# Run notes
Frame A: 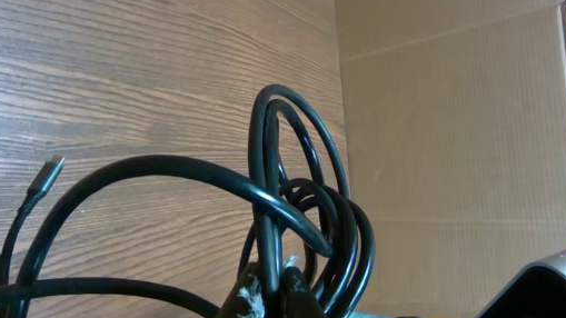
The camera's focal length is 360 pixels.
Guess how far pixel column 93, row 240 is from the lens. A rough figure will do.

Around 0.37 metres.

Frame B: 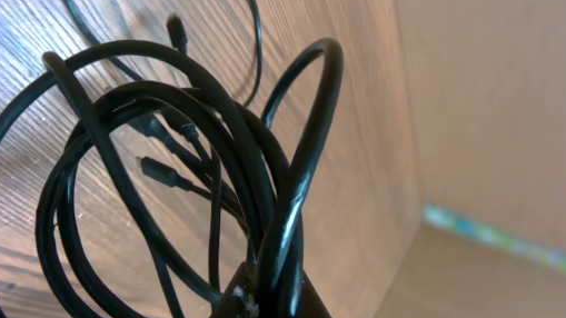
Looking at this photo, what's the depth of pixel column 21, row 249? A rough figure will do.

Around 0.25 metres.

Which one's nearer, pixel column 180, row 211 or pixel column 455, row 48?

Pixel column 180, row 211.

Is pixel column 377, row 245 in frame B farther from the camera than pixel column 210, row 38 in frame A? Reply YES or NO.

YES.

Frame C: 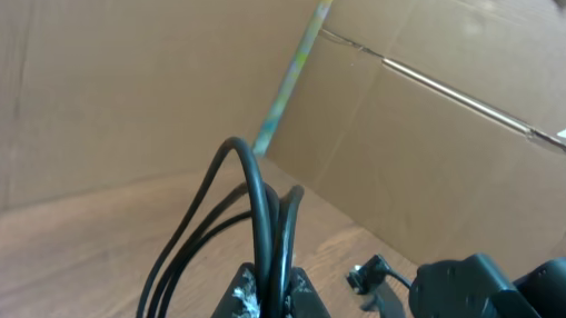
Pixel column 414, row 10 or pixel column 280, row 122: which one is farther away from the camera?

Pixel column 280, row 122.

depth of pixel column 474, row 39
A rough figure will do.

Around 0.83 metres.

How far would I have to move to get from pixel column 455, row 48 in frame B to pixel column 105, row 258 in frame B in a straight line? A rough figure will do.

Around 0.56 metres.

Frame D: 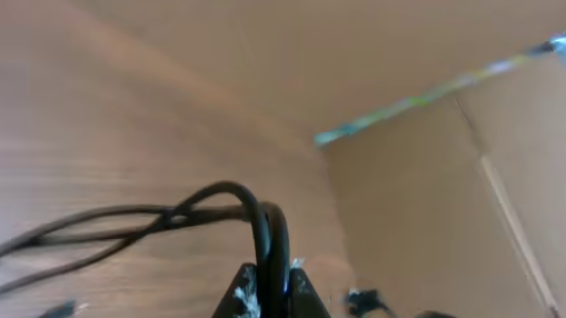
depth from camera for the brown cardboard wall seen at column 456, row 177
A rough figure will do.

Around 0.98 metres.

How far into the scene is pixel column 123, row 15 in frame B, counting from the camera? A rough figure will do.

Around 0.26 metres.

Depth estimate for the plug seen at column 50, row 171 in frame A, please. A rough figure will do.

Around 0.34 metres.

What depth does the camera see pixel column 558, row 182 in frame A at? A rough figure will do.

Around 0.63 metres.

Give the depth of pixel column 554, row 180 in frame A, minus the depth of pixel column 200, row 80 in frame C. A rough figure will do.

-0.17 metres.

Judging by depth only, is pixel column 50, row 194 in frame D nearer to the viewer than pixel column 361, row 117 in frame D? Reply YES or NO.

YES.

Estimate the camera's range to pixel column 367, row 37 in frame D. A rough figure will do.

Around 0.75 metres.

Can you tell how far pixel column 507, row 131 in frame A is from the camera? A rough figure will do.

Around 0.67 metres.

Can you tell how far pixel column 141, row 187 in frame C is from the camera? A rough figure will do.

Around 0.79 metres.

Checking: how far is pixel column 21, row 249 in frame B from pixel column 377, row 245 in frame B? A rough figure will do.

Around 0.68 metres.

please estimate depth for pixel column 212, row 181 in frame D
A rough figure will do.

Around 0.63 metres.

